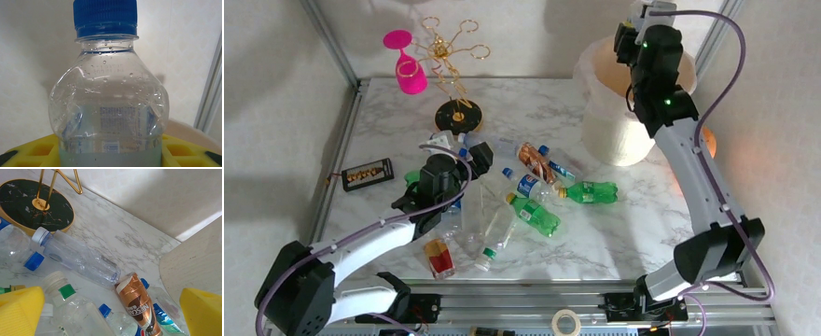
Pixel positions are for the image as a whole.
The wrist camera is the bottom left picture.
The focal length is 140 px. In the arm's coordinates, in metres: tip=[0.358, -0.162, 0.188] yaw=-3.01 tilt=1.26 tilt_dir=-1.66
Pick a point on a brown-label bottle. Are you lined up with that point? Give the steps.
Brown-label bottle: pixel (137, 304)
Where the gripper would land if it went straight down: (56, 324)
Gap right in the picture ≈ 0.146 m
Gap up in the picture ≈ 0.051 m
Picture right, in the arm's axes = (cos(yaw), sin(yaw)) = (cos(-3.01), sin(-3.01)) = (-0.991, -0.131)
Picture up, in the arm's axes = (-sin(yaw), cos(yaw)) = (0.131, -0.991)
Move = gap right × picture right + gap up × picture up = 0.146 × (-0.991, -0.131) + 0.051 × (0.131, -0.991) = (-0.138, -0.070) m
Target = tip + move = (0.358, -0.162) + (-0.138, -0.070) = (0.220, -0.232) m
Distance to move = √((-0.138)² + (-0.070)²) = 0.155 m
Lined up (within 0.02 m)? 0.155 ≥ 0.02, so no
